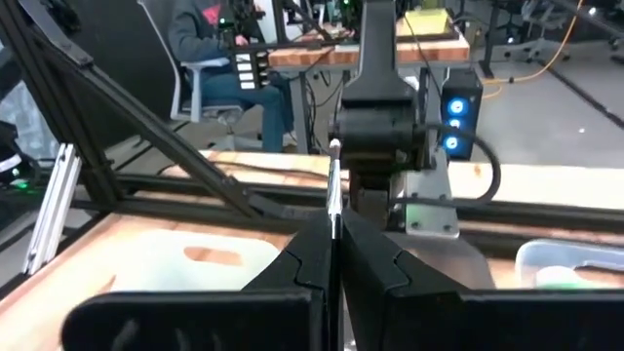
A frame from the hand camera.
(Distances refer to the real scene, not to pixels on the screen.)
[request] Estimate the distance that separates pixel [259, 140] and pixel [44, 219]. Tell me briefly.
[reply] From pixel [259, 140] to pixel [44, 219] it is 179.3 centimeters.
[request] Okay, pixel [259, 140] versus pixel [390, 322]: which one's closer to the camera? Use a full sentence.
[reply] Pixel [259, 140] and pixel [390, 322] differ in depth, and the closer of them is pixel [390, 322].
[request] Measured from the camera, is pixel [183, 20] farther than pixel [44, 219]?
[reply] yes
[request] How far from the camera would you say pixel [381, 263] is? Use a full sentence.
[reply] Relative to the camera, pixel [381, 263] sits at a depth of 6.9 centimeters.
[request] Of the two, pixel [79, 223] and pixel [380, 289], which one is farther back? Use a full sentence.
[reply] Of pixel [79, 223] and pixel [380, 289], the one sitting further away is pixel [79, 223].
